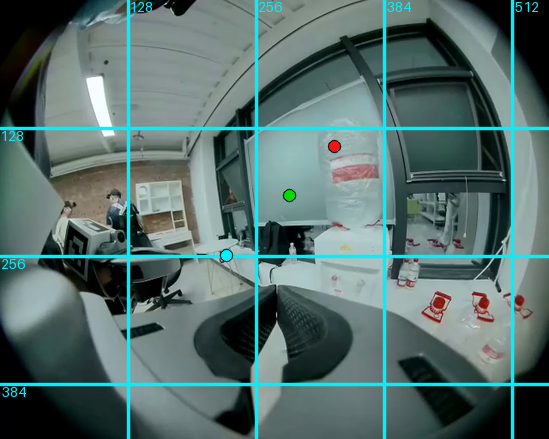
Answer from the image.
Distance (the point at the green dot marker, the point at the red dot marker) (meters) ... 1.05
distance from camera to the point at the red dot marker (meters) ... 0.47
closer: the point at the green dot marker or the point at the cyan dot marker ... point at the green dot marker
